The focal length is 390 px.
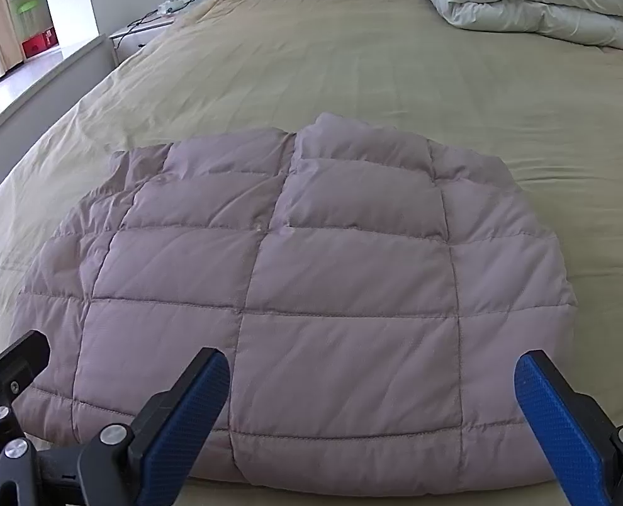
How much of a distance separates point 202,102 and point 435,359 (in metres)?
0.597

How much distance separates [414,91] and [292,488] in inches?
23.06

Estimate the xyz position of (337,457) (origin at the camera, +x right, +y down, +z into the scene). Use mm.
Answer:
(12, 123, 214)

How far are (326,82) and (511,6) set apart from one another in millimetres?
563

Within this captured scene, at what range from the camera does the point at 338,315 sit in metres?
0.250

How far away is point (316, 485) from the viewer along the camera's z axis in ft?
0.698

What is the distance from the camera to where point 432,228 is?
0.961 feet

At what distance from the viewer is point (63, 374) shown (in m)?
0.234

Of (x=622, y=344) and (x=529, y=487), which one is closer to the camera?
(x=529, y=487)

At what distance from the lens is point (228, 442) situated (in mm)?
221

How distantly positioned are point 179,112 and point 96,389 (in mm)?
526

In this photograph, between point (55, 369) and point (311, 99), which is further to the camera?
point (311, 99)

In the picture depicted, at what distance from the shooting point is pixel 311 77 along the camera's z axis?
25.88 inches

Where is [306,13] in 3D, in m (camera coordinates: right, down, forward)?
(-0.041, -0.710, 1.010)

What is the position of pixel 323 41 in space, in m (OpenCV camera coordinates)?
(0.012, -0.485, 0.805)

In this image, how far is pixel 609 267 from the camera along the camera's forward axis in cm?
30.7

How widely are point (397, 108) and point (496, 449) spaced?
1.613 feet

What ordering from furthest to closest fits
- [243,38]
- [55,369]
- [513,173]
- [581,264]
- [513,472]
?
[243,38] → [513,173] → [581,264] → [55,369] → [513,472]

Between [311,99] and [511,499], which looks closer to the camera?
[511,499]

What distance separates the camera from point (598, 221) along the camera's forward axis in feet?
1.148

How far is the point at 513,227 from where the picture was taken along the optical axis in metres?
0.289

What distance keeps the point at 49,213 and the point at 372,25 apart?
84.3cm

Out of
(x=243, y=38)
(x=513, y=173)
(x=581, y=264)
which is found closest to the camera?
(x=581, y=264)
